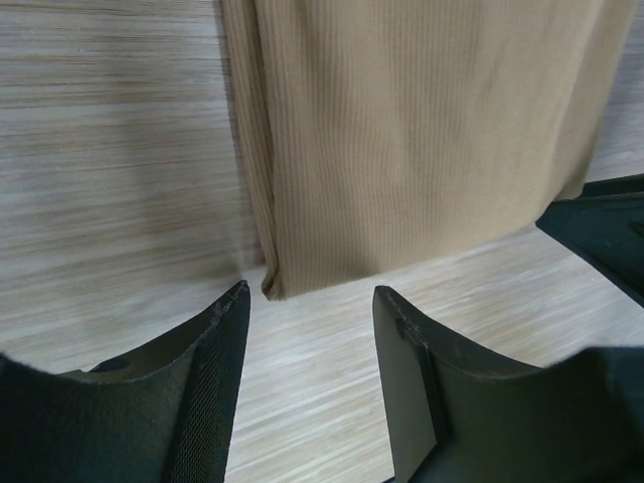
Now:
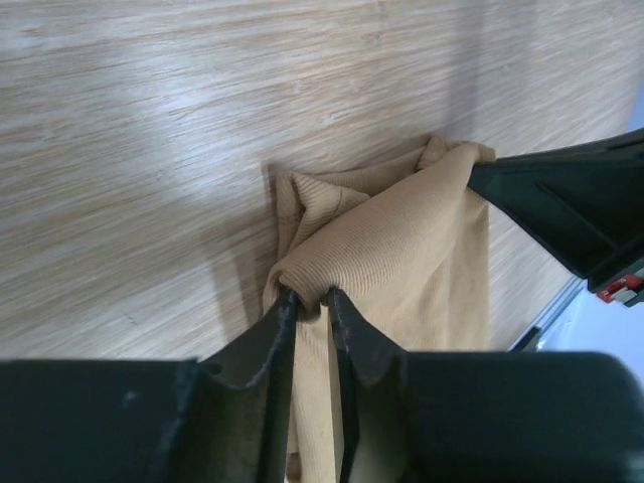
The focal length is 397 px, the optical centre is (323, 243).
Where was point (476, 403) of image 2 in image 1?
on the gripper
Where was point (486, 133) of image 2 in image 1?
out of view
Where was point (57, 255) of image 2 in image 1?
out of view
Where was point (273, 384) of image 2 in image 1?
on the gripper
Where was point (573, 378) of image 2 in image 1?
on the gripper
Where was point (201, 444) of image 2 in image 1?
on the gripper
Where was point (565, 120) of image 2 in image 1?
out of view
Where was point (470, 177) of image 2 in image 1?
out of view
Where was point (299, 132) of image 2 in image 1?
out of view
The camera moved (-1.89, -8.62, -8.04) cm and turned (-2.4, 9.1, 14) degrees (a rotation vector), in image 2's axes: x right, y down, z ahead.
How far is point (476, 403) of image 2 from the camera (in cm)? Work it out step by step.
Same point in image 1: it moves with the camera, so can't triangulate
Depth ≈ 3.1 cm
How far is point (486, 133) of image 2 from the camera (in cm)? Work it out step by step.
Same point in image 1: out of view, so can't triangulate
Depth ≈ 27.0 cm
